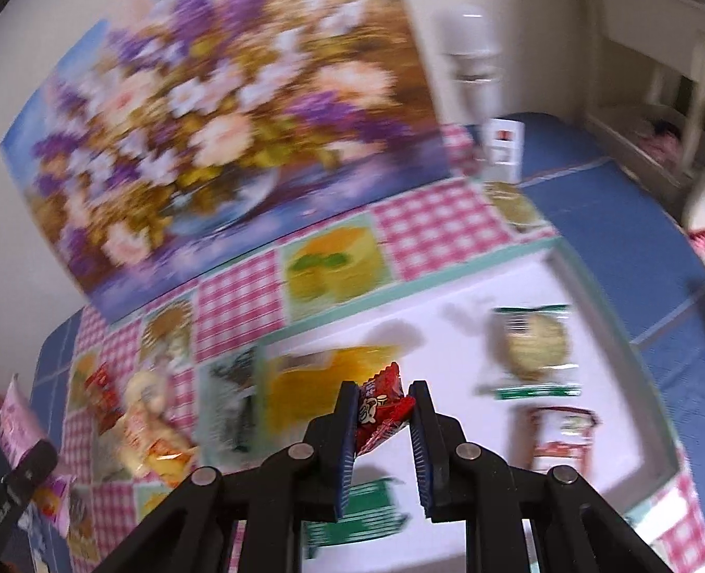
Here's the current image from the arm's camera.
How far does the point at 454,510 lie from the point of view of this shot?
2.3in
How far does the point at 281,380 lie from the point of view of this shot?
9.2in
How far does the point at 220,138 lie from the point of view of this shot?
12.5in
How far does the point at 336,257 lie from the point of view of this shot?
13.8in
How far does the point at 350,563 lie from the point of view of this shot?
6.8in
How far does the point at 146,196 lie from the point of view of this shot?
13.3in
